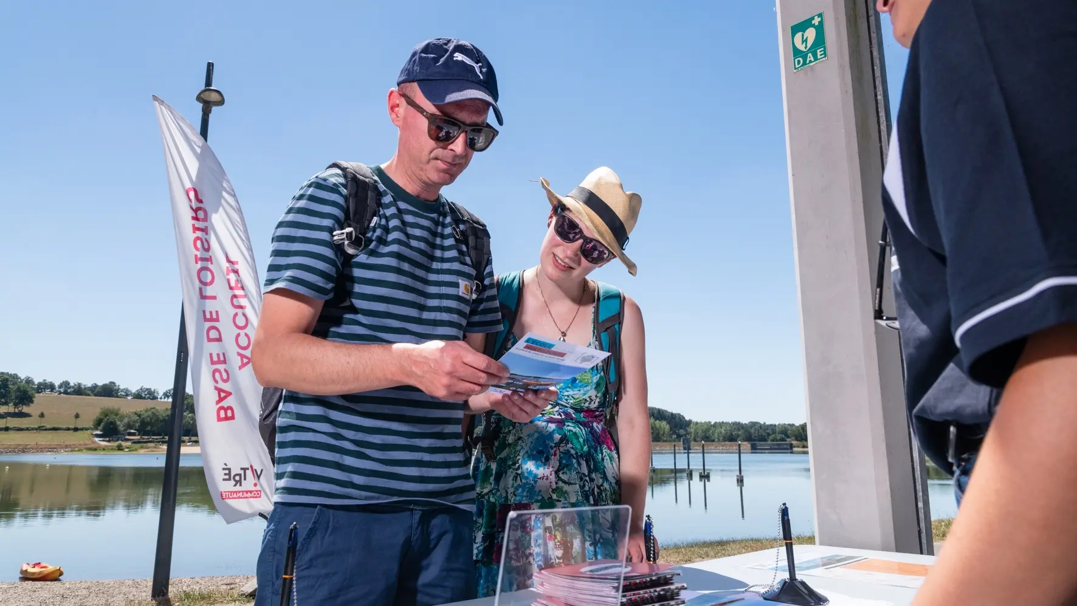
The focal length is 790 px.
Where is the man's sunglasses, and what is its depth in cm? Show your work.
Location: (453, 128)
Endpoints: (397, 92), (492, 142)
Apparent span = √((492 − 397)² + (142 − 92)²) = 107 px
True span ≈ 17.5 cm
Depth = focal length × true span / apparent span = 790 × 17.5 / 107 = 129.2 cm
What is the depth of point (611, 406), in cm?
168.9
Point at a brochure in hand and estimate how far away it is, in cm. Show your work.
Location: (544, 363)
Endpoints: (490, 388), (608, 353)
Apparent span = √((608 − 490)² + (388 − 353)²) = 123 px
True span ≈ 17.8 cm
Depth = focal length × true span / apparent span = 790 × 17.8 / 123 = 114.3 cm
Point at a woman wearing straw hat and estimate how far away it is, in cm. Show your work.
Location: (585, 403)
Endpoints: (491, 593), (604, 167)
Apparent span = √((604 − 491)² + (593 − 167)²) = 441 px
True span ≈ 92.6 cm
Depth = focal length × true span / apparent span = 790 × 92.6 / 441 = 165.9 cm
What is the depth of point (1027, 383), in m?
0.529
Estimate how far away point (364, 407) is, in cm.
118.4
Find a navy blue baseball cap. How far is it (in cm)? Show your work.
Location: (451, 72)
Endpoints: (407, 58), (496, 89)
Apparent span = √((496 − 407)² + (89 − 58)²) = 94 px
True span ≈ 15.4 cm
Depth = focal length × true span / apparent span = 790 × 15.4 / 94 = 129.4 cm
